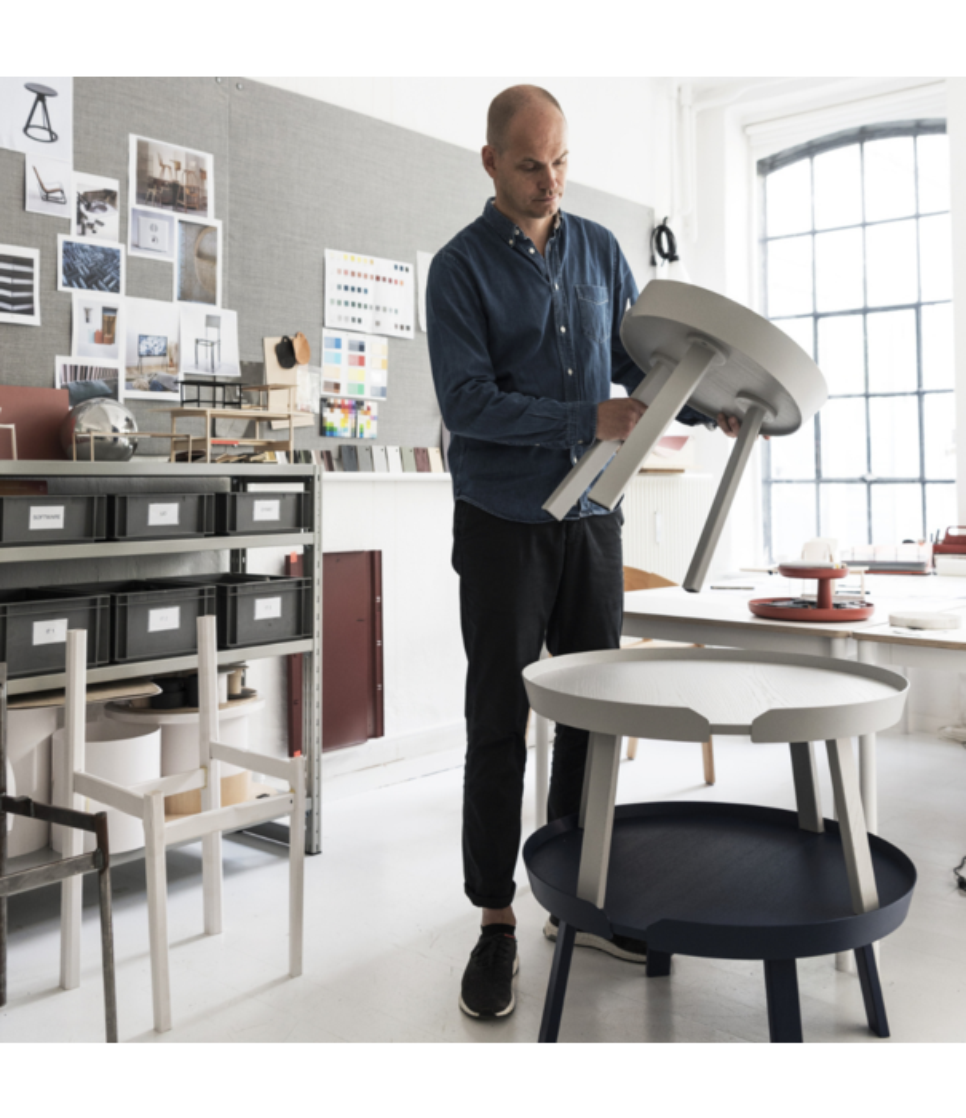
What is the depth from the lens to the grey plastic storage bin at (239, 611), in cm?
251.4
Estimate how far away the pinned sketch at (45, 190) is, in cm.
251.8
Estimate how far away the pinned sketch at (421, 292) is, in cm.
349.0
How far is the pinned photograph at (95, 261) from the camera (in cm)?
260.2
